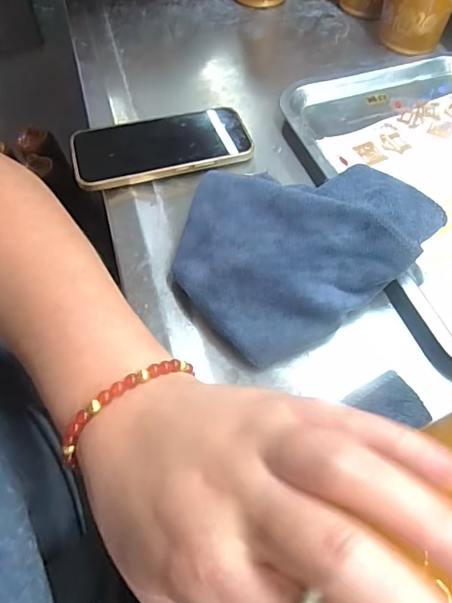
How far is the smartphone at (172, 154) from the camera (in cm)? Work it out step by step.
Opposite edges: (72, 165), (249, 134)
True size across the line of sight ≈ 16.8 cm
Apparent size = √((249 - 72)² + (165 - 134)²) = 180 px
Focal length ≈ 440 px
Distance from the camera = focal length × true size / apparent size = 440 × 16.8 / 180 = 41.1 cm
